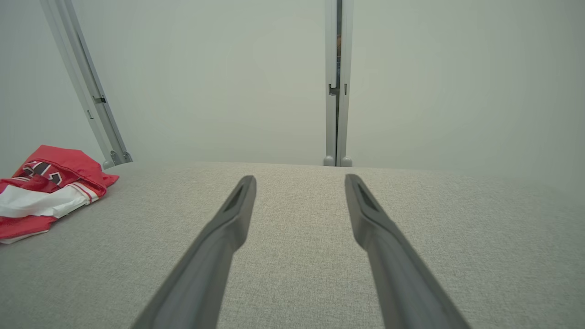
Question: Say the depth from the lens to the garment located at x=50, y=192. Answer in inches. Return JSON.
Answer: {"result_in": 15.6}

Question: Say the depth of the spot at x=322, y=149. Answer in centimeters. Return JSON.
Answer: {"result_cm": 85.9}

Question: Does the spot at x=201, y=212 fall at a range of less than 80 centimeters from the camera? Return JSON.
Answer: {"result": true}

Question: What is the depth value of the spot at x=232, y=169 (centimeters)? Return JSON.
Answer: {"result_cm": 51.2}

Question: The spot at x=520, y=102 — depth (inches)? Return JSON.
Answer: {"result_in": 25.2}

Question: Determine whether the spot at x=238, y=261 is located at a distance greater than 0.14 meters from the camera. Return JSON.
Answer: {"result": true}

